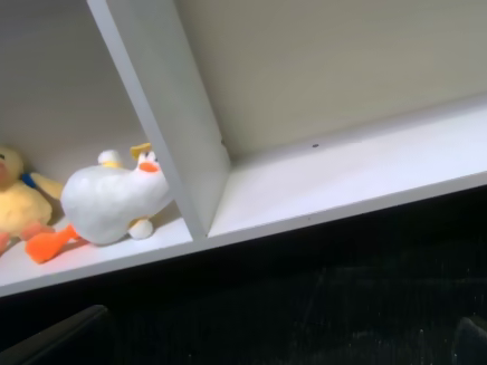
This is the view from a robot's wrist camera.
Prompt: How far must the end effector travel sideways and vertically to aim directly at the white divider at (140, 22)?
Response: Left by 12.4 cm, then up by 6.4 cm

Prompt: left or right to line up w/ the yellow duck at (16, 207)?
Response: Left

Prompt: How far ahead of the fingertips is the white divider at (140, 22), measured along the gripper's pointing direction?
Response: Roughly 25.1 cm

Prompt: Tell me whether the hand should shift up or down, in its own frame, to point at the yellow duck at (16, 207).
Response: Down

